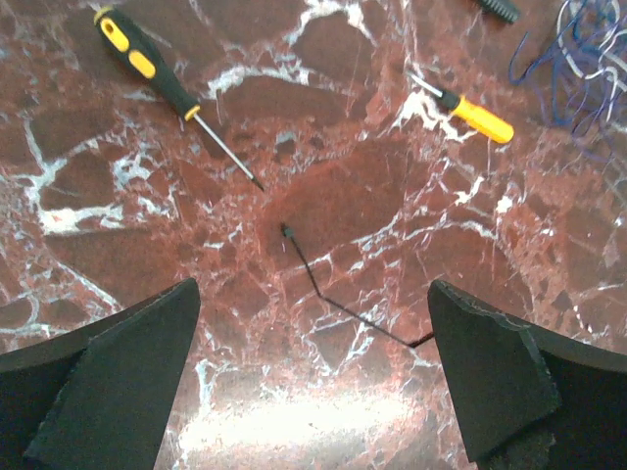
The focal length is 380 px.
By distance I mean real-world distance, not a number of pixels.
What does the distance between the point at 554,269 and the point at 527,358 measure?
38.9cm

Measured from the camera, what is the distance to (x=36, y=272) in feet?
0.83

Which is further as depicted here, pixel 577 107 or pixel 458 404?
pixel 577 107

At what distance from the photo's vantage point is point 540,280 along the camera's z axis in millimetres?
399

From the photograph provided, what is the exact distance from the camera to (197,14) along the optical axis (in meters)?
0.29

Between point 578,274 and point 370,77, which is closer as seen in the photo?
point 370,77

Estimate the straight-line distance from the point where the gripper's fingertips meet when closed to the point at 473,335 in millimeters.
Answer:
68

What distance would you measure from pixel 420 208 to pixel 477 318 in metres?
0.26

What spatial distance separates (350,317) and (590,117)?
0.36m

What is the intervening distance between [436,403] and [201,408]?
0.21 meters

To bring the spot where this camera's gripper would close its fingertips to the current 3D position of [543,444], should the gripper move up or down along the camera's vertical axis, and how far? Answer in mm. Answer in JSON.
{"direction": "down", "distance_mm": 23}

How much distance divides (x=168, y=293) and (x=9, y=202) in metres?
0.20

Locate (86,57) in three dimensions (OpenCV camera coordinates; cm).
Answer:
(-15.9, -12.5, 26.5)

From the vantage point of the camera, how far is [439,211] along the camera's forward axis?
0.36m

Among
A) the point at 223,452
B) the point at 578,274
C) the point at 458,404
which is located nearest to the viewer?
the point at 458,404

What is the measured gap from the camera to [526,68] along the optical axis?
0.40 m

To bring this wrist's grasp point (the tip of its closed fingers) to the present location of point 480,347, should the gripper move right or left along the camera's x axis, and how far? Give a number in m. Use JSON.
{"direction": "right", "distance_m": 0.050}

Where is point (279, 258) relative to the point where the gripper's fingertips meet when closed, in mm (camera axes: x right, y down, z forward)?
(-22, 0, 158)

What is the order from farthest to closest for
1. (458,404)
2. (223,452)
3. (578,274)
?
(578,274) → (223,452) → (458,404)

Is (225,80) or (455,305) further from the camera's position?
(225,80)

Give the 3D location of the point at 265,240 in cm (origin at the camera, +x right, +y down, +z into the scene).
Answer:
(-3.9, 0.3, 30.4)

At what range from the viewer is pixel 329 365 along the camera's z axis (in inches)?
12.59

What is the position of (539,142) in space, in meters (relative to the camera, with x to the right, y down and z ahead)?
(0.238, -0.100, 0.403)

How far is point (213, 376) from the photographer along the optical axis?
28.9 centimetres

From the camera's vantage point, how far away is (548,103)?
0.41m

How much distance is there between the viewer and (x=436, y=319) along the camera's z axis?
0.455 ft

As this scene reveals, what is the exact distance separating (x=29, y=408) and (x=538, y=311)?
0.44 m
